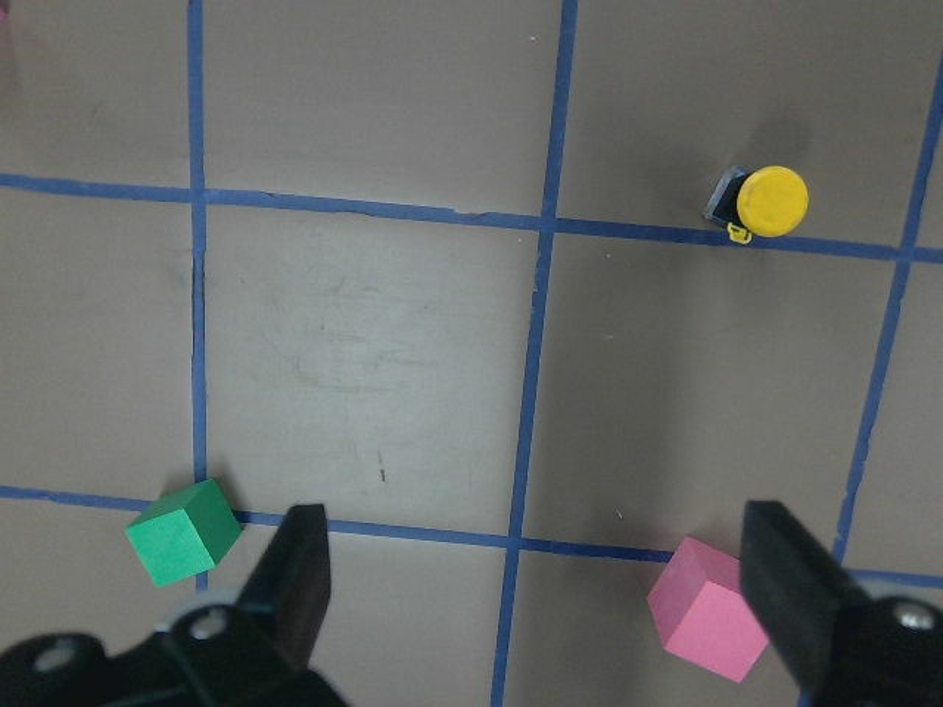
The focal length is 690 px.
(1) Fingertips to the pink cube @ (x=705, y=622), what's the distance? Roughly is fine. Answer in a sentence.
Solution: Right now, the pink cube @ (x=705, y=622) is 36 centimetres from the gripper tips.
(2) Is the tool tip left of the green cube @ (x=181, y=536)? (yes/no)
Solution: No.
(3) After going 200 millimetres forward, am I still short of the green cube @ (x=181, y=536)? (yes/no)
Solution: Yes.
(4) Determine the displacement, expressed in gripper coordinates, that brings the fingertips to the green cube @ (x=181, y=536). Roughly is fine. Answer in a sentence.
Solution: The hand-frame displacement from the fingertips to the green cube @ (x=181, y=536) is 22 centimetres to the left, 15 centimetres down and 28 centimetres forward.
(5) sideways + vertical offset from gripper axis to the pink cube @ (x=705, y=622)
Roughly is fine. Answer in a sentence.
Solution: The sideways and vertical offset from the gripper's axis to the pink cube @ (x=705, y=622) is 13 centimetres to the right and 20 centimetres down.
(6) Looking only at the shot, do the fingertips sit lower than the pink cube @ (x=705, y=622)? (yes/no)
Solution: No.
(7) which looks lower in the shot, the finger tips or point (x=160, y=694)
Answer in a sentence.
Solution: Point (x=160, y=694) is lower in the shot.
